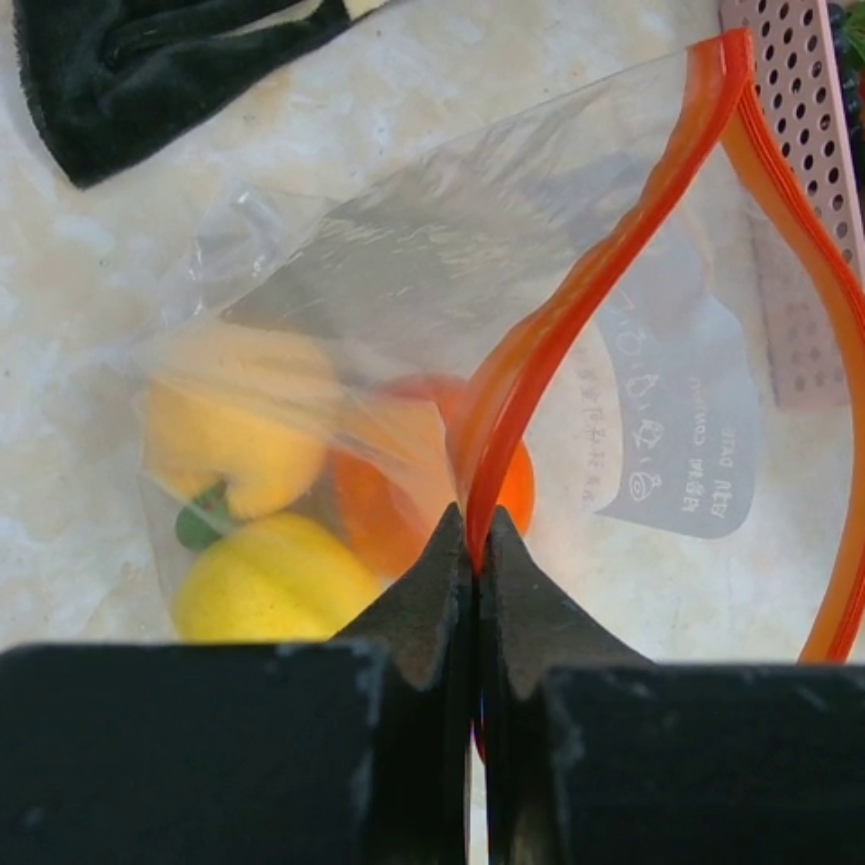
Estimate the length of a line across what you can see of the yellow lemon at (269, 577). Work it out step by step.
Real span ≈ 7.5 cm
Edge pixels: (186, 577), (373, 577)
Apparent span = 373 − 186 = 187 px
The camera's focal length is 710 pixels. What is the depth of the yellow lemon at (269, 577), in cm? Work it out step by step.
Depth = focal length × real span / apparent span = 710 × 7.5 / 187 = 28.5 cm
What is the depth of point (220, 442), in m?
0.305
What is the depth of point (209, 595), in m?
0.275
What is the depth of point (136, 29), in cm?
31.6
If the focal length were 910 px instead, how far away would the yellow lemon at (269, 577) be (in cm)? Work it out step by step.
Depth = focal length × real span / apparent span = 910 × 7.5 / 187 = 36.5 cm
